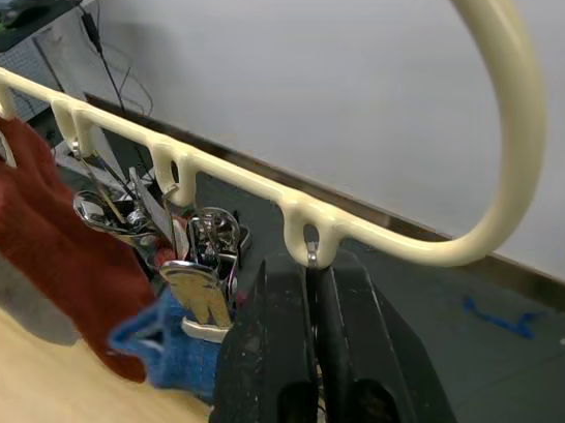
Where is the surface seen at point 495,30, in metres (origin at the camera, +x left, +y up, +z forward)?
(-0.031, 0.026, 0.059)

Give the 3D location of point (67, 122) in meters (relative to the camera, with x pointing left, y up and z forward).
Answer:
(0.058, 0.024, 0.106)

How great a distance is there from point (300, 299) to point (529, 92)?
5.0cm

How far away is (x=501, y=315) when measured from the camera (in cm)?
97.9

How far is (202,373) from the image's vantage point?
5.26 inches

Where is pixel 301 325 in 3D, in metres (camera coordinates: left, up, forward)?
(-0.003, -0.019, 0.068)

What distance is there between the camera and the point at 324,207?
8.0cm

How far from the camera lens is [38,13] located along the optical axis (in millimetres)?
882

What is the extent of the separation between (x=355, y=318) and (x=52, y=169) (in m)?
0.18

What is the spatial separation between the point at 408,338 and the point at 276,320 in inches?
0.87

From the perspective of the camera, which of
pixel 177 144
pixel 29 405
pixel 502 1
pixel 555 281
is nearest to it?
pixel 502 1

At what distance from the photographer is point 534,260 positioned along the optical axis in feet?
3.03

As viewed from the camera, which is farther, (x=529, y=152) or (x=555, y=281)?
(x=555, y=281)

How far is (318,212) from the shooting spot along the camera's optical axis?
0.261ft

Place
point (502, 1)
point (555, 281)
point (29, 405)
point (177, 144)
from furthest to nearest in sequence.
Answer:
point (555, 281) → point (29, 405) → point (177, 144) → point (502, 1)

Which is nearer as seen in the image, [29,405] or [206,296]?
[206,296]

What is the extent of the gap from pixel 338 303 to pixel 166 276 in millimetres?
58

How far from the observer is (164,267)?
111 millimetres

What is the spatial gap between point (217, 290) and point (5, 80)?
96 millimetres

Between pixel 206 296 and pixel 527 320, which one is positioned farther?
pixel 527 320

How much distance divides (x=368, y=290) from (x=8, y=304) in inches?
7.84

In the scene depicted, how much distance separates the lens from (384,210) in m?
1.12

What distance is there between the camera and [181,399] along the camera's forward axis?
0.943ft
